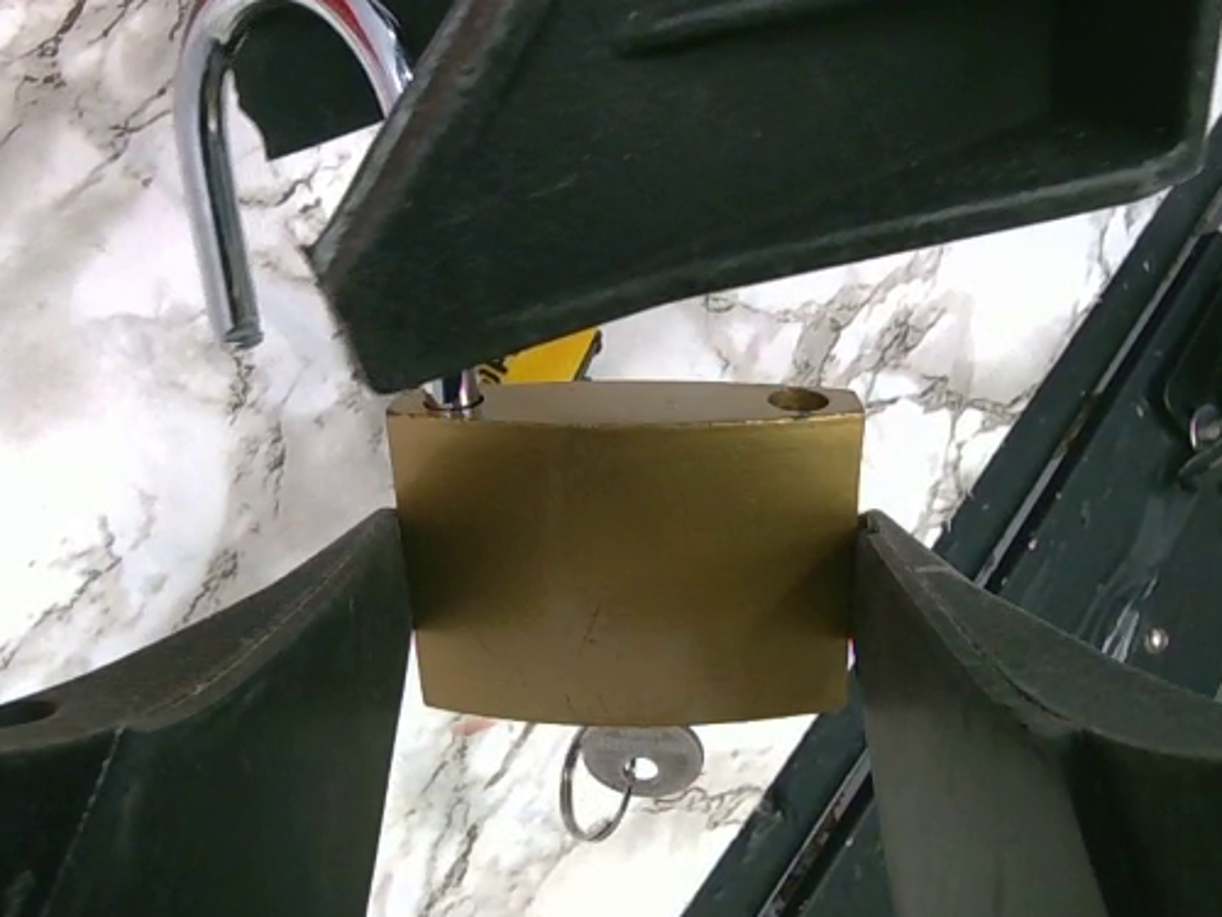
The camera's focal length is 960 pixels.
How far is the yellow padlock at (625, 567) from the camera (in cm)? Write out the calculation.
Physical span ≈ 5.1 cm
Edges: (625, 382), (625, 725)
Span in the image = 725 - 382 = 343 px
Distance from the camera = focal length × physical span / span in the image = 960 × 5.1 / 343 = 14.3 cm
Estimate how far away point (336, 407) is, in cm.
26.5
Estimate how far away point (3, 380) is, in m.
0.230
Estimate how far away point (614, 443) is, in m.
0.128
